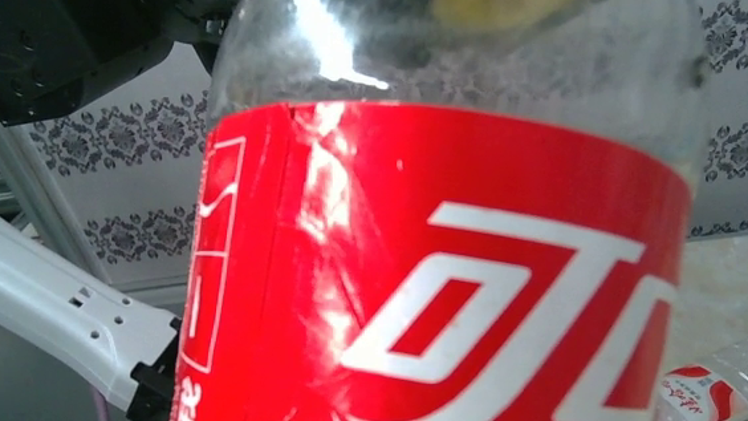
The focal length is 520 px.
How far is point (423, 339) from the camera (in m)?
0.047
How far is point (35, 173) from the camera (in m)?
0.626
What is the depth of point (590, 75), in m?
0.052
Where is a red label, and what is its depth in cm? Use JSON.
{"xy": [431, 295], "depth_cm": 4.7}
